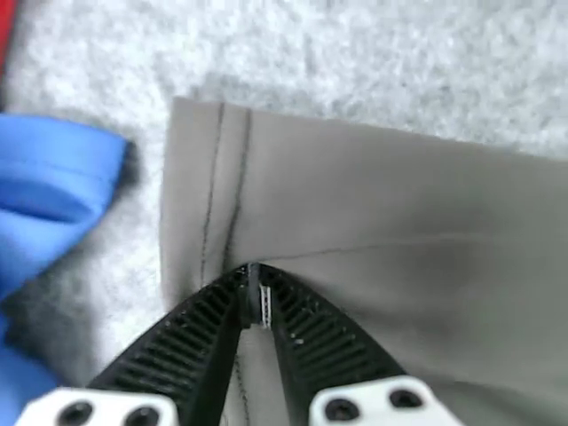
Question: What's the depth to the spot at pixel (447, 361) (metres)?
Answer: 0.134 m

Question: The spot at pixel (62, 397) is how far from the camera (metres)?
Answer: 0.074 m

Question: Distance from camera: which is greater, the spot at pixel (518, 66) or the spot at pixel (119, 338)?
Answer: the spot at pixel (119, 338)

